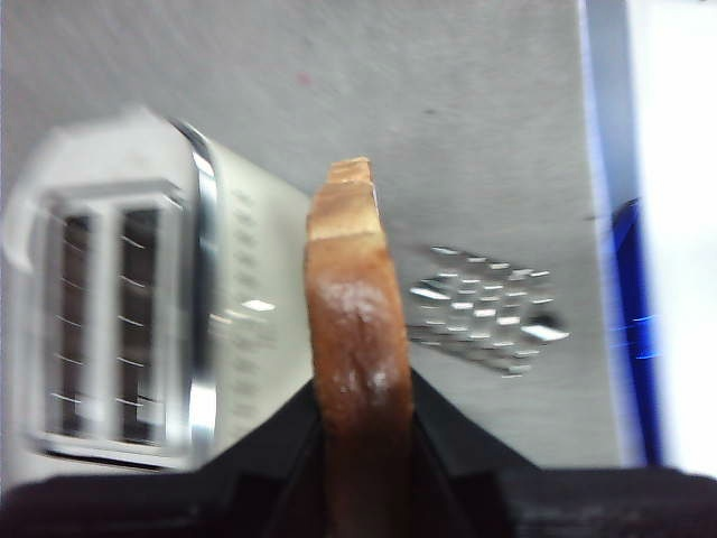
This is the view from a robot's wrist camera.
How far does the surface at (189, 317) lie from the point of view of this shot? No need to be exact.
Approximately 29 cm.
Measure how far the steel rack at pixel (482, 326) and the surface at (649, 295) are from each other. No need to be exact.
Roughly 12 cm.
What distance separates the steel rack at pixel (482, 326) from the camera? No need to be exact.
Close to 41 cm.
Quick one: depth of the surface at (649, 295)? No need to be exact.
38 cm.
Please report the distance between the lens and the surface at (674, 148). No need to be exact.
That's 39 cm.
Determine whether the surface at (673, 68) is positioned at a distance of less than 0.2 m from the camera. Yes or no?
No.
